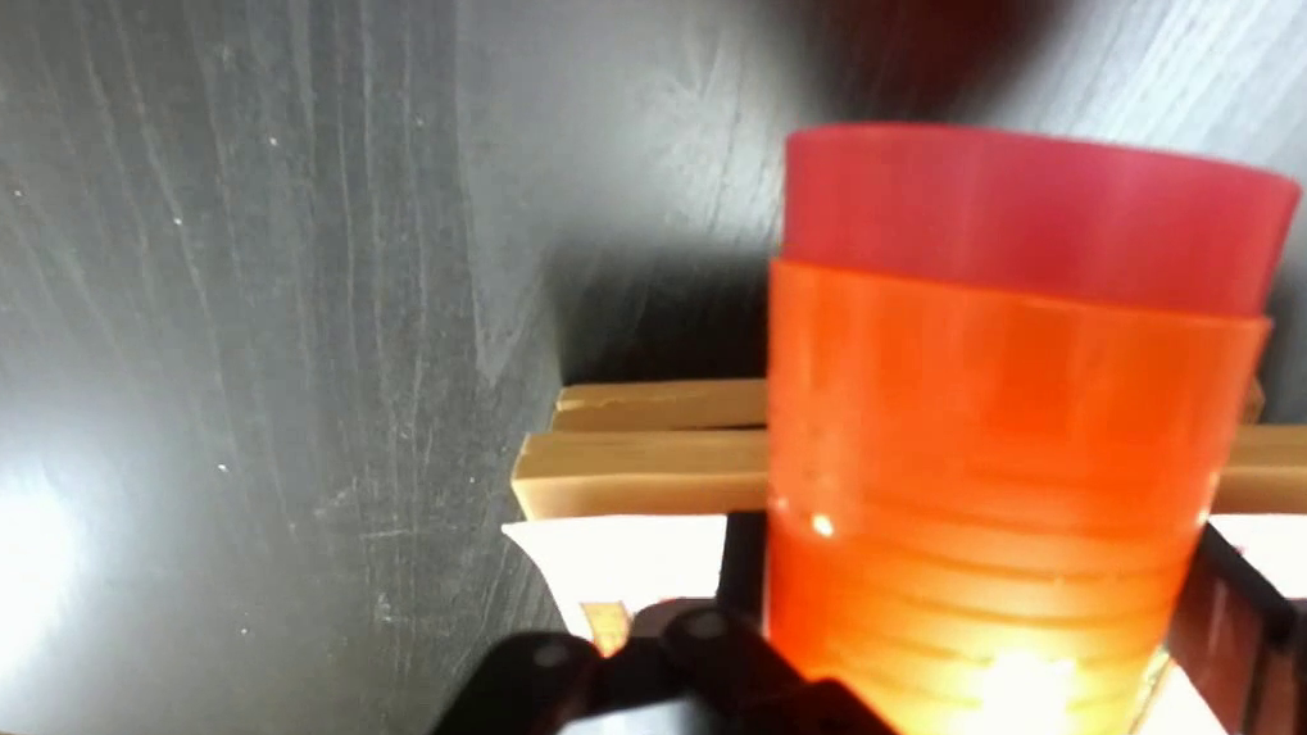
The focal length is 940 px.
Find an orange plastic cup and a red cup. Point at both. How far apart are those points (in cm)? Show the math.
Orange plastic cup: at (1003, 421), depth ~ 12.0 cm
Red cup: at (1089, 222), depth ~ 10.9 cm
Difference in the image plane ~ 2.4 cm
Depth difference = 12.0 - 10.9 = 1.1 cm
Distance = sqrt(difference in the image plane**2 + depth difference**2) = sqrt(2.4**2 + 1.1**2) = 2.6 cm
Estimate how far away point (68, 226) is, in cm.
21.8
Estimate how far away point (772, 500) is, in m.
0.153
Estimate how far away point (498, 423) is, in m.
0.260
